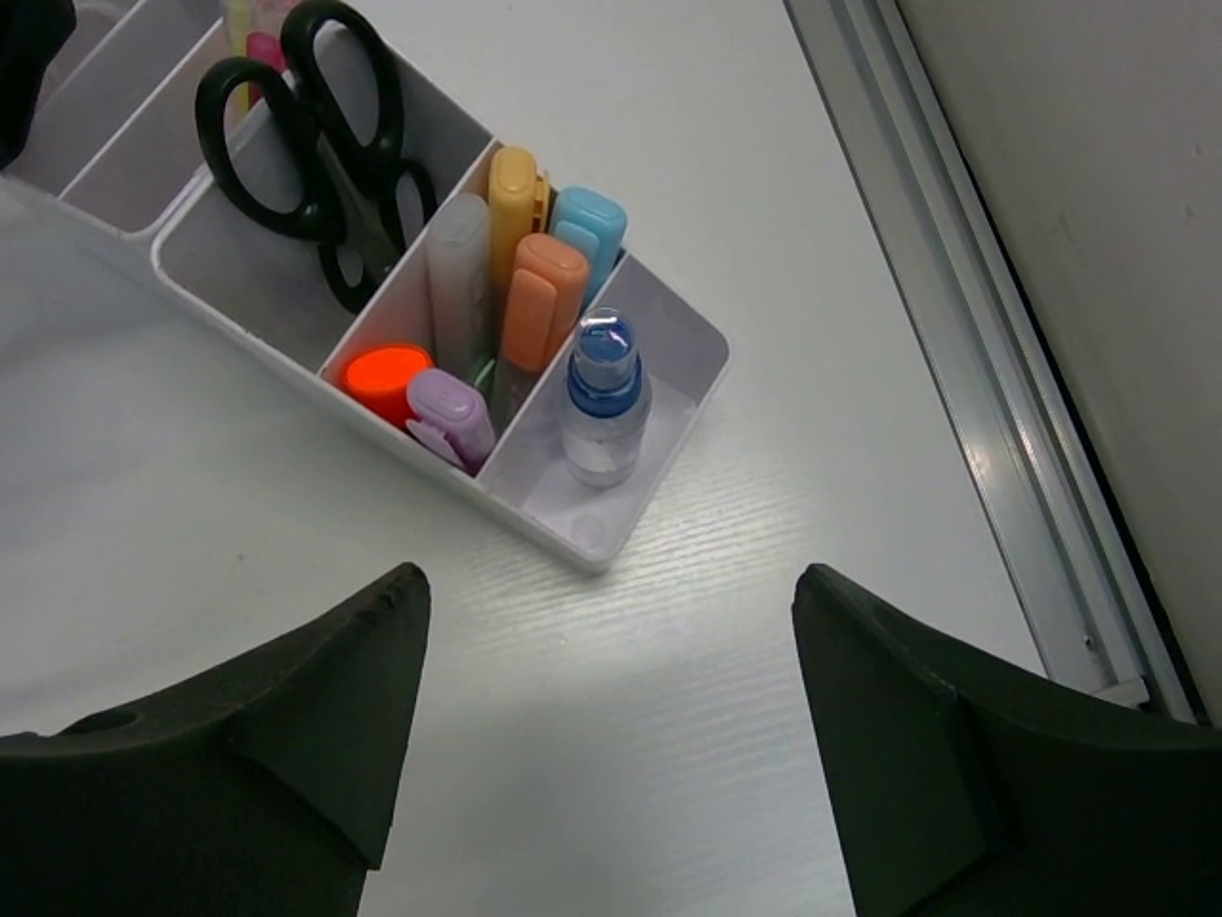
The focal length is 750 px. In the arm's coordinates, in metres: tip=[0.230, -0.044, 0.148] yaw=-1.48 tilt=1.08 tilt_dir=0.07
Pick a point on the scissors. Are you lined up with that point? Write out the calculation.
Scissors: pixel (350, 176)
Going straight down, the gripper lands at: (603, 617)
Error right in the picture ≈ -0.078 m
Error up in the picture ≈ 0.128 m
Picture right, in the arm's axes = (cos(yaw), sin(yaw)) = (cos(-1.48), sin(-1.48)) = (0.091, -0.996)
Picture up, in the arm's axes = (-sin(yaw), cos(yaw)) = (0.996, 0.091)
Move = error right × picture right + error up × picture up = -0.078 × (0.091, -0.996) + 0.128 × (0.996, 0.091) = (0.120, 0.089) m
Goal = tip + move = (0.230, -0.044) + (0.120, 0.089) = (0.350, 0.045) m
Length of the move = √(0.120² + 0.089²) = 0.149 m
Lined up (within 0.02 m)? 0.149 ≥ 0.02, so no
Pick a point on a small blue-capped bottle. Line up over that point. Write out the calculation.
Small blue-capped bottle: pixel (608, 396)
Going straight down, the gripper lands at: (603, 617)
Error right in the picture ≈ 0.000 m
Error up in the picture ≈ 0.057 m
Picture right, in the arm's axes = (cos(yaw), sin(yaw)) = (cos(-1.48), sin(-1.48)) = (0.091, -0.996)
Picture up, in the arm's axes = (-sin(yaw), cos(yaw)) = (0.996, 0.091)
Move = error right × picture right + error up × picture up = 0.000 × (0.091, -0.996) + 0.057 × (0.996, 0.091) = (0.057, 0.005) m
Goal = tip + move = (0.230, -0.044) + (0.057, 0.005) = (0.287, -0.039) m
Length of the move = √(0.057² + 0.005²) = 0.057 m
Lined up before the move (within 0.02 m)? 0.057 ≥ 0.02, so no
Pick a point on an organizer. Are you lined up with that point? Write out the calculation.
Organizer: pixel (111, 148)
Going straight down, the gripper lands at: (603, 617)
Error right in the picture ≈ -0.147 m
Error up in the picture ≈ 0.134 m
Picture right, in the arm's axes = (cos(yaw), sin(yaw)) = (cos(-1.48), sin(-1.48)) = (0.091, -0.996)
Picture up, in the arm's axes = (-sin(yaw), cos(yaw)) = (0.996, 0.091)
Move = error right × picture right + error up × picture up = -0.147 × (0.091, -0.996) + 0.134 × (0.996, 0.091) = (0.120, 0.159) m
Goal = tip + move = (0.230, -0.044) + (0.120, 0.159) = (0.350, 0.115) m
Length of the move = √(0.120² + 0.159²) = 0.199 m
Lined up (within 0.02 m)? 0.199 ≥ 0.02, so no
